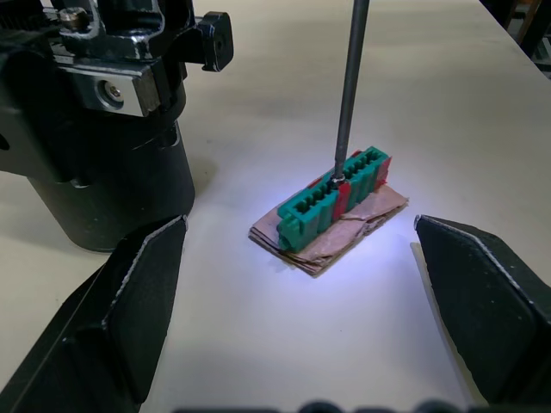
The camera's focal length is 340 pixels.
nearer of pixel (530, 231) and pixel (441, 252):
pixel (441, 252)
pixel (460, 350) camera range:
7.8 cm
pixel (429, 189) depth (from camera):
12.0 cm
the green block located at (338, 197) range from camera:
10.1 cm
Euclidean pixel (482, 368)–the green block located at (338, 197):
5.4 cm
